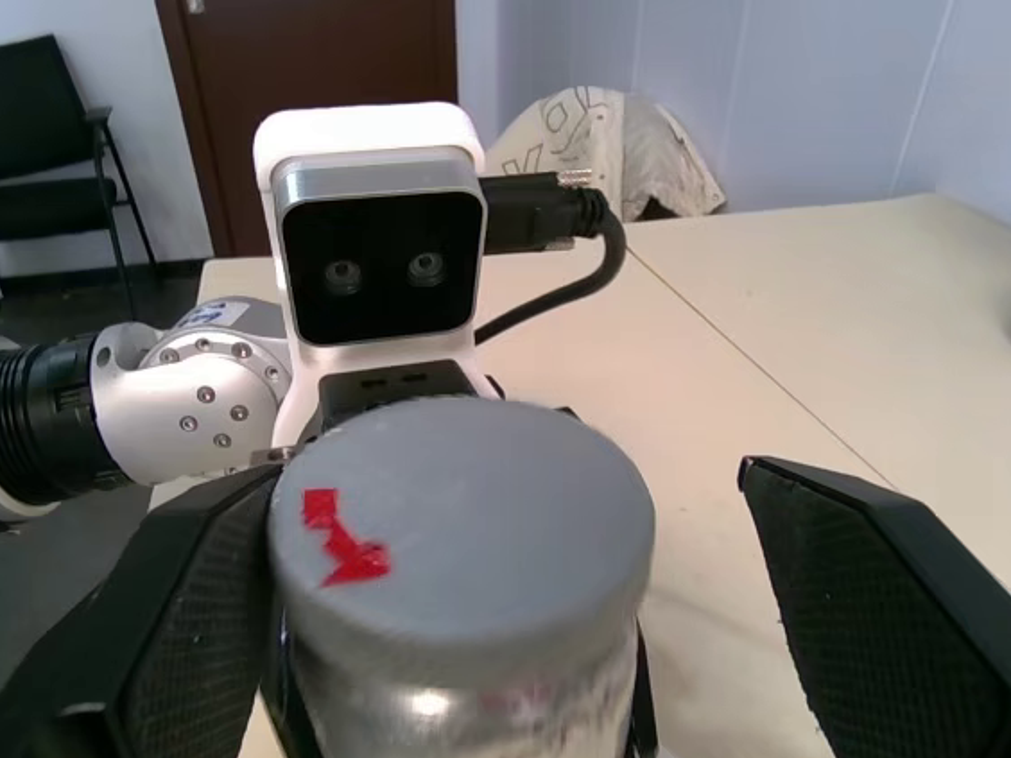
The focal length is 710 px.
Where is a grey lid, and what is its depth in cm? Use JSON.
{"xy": [515, 520], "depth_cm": 8.2}
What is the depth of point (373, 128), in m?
0.140
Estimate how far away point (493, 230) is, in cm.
17.0
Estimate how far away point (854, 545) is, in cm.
7.6
